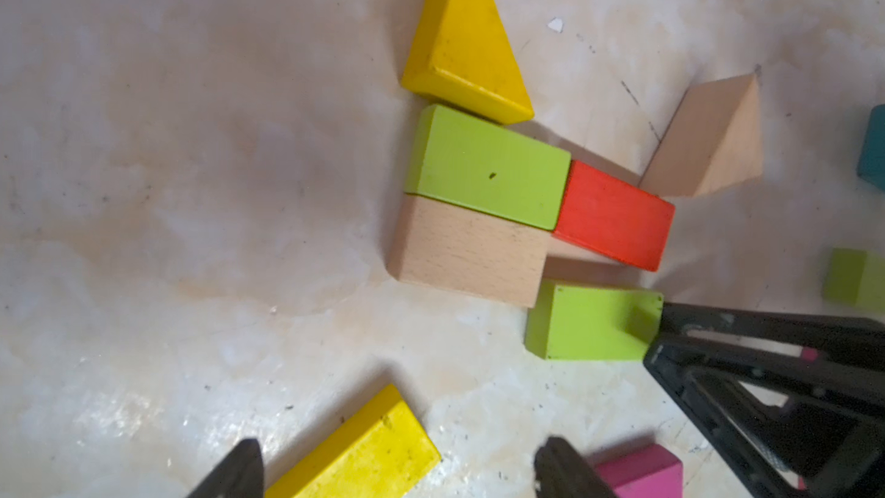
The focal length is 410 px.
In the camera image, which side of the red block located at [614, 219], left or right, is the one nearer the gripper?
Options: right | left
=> left
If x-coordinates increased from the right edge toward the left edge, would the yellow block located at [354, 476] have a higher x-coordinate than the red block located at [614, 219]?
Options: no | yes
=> yes
